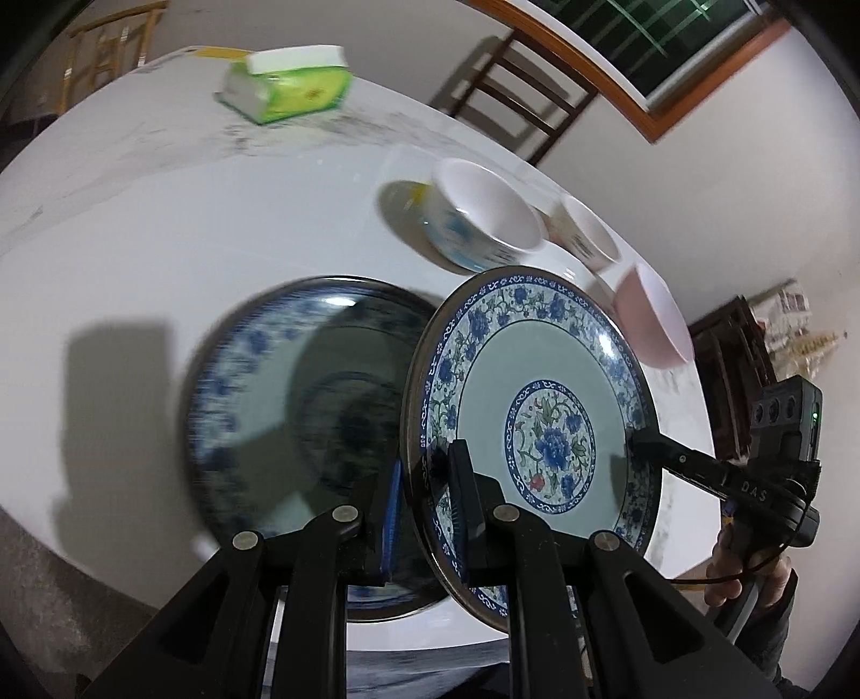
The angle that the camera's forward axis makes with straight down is 39°.
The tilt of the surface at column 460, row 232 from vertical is 8°.
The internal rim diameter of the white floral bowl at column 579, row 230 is 4.3 inches.
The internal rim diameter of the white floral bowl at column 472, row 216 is 4.2 inches.
